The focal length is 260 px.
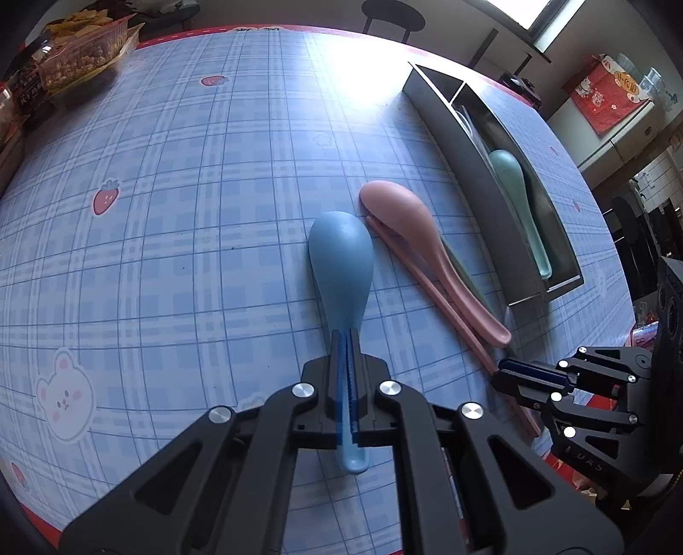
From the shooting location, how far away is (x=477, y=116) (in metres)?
0.251

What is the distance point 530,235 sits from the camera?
20.6cm

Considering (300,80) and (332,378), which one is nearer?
(332,378)

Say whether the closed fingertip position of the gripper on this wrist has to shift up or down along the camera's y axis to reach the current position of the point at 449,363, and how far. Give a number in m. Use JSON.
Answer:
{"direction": "down", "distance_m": 0.022}

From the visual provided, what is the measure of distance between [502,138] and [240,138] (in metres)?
0.266

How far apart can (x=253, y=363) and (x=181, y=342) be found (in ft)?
0.132

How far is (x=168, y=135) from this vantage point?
0.155m

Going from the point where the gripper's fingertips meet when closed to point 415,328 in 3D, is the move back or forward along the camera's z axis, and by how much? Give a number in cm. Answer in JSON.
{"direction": "forward", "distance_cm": 2.3}

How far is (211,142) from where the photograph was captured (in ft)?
0.533

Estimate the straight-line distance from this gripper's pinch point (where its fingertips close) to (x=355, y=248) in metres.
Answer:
0.049

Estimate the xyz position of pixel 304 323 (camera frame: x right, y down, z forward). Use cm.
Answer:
(-2.0, 2.6, 13.7)

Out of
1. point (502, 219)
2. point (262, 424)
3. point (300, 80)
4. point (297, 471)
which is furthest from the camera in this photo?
point (300, 80)

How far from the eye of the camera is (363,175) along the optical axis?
7.30 inches

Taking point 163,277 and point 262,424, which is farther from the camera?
point 163,277

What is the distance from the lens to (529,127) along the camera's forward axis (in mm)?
373

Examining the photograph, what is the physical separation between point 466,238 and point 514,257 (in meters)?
0.042

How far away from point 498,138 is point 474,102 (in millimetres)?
64

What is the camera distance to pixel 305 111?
198 mm

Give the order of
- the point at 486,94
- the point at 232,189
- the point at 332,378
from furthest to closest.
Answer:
the point at 486,94, the point at 232,189, the point at 332,378

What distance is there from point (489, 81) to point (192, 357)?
722 mm

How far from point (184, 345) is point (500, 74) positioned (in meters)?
1.854

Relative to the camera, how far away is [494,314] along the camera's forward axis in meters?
0.168

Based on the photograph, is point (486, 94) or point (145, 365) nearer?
point (145, 365)

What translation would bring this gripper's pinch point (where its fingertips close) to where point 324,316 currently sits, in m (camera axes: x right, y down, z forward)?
(-0.009, -0.012, 0.011)

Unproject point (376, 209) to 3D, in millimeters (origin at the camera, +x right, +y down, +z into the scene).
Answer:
(22, -41, 165)

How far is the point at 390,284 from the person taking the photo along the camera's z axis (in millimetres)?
159

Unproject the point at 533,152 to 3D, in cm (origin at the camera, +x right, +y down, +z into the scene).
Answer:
(32.3, -20.5, 32.2)
